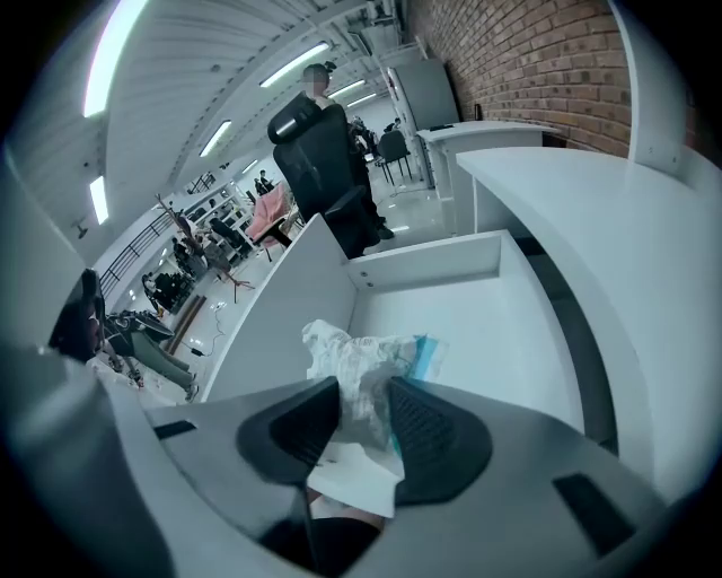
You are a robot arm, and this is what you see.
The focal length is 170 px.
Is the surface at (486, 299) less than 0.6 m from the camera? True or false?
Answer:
true
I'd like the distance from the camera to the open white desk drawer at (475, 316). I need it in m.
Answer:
0.245
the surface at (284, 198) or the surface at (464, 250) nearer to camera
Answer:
surface at (464, 250)
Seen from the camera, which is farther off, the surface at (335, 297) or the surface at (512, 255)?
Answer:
surface at (335, 297)
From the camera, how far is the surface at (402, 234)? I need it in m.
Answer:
1.506
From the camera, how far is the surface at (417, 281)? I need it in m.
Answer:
0.324
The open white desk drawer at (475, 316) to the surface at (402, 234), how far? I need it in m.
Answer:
1.407
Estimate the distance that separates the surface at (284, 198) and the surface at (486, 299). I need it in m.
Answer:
2.518
